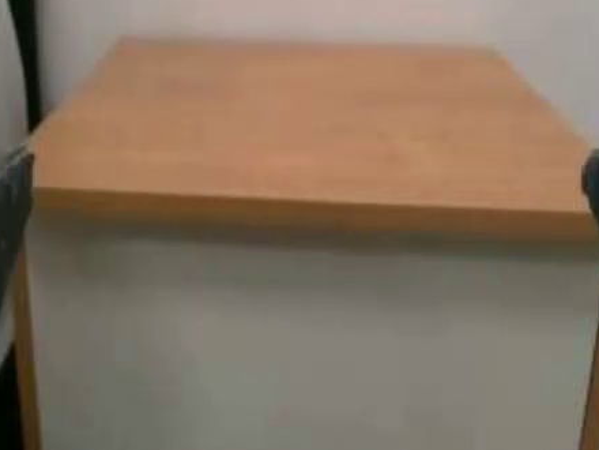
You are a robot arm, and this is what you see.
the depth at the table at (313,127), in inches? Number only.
18.6
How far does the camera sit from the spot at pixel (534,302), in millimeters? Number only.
418
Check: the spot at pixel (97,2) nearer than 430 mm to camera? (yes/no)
no
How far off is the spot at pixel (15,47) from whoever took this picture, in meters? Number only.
0.613
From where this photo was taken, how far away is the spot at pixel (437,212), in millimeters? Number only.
378
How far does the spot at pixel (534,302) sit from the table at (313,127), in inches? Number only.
6.6
